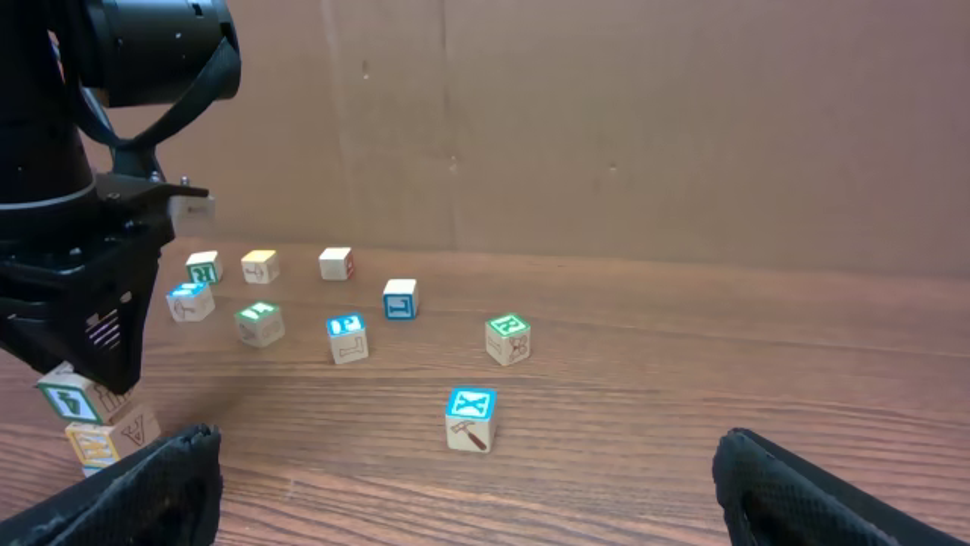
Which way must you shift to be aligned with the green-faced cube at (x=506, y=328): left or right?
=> right
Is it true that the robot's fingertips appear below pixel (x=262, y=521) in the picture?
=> no
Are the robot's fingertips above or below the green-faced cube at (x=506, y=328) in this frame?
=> below
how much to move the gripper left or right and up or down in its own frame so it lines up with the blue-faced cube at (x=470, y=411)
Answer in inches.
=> 0.3 in to the left / 5.8 in down
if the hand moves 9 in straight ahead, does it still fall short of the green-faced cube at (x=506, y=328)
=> yes
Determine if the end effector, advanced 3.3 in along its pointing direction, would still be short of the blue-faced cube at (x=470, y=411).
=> yes
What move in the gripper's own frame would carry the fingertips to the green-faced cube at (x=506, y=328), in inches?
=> 0.8 in to the right / 5.8 in down / 11.4 in forward
